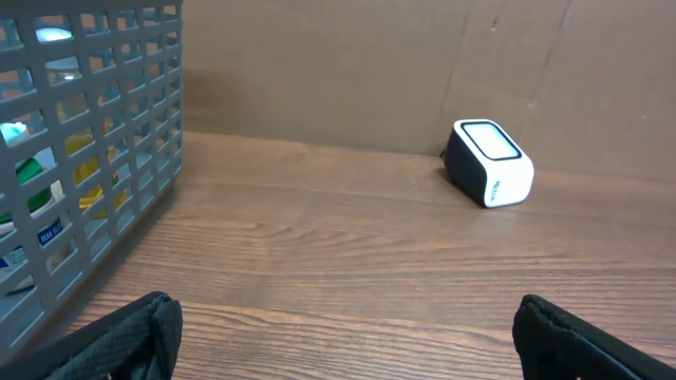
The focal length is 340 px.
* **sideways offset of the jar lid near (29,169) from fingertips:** 17.7 centimetres to the left
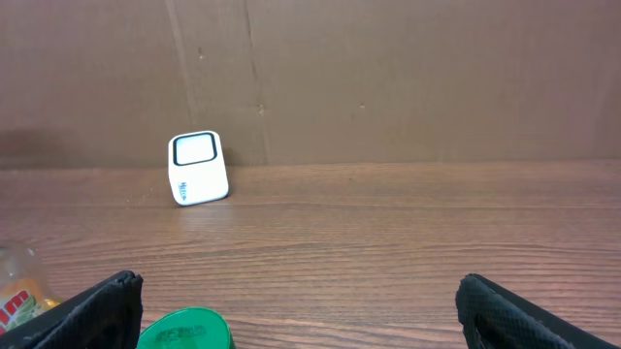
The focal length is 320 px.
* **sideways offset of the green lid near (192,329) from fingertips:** 7.7 centimetres to the left
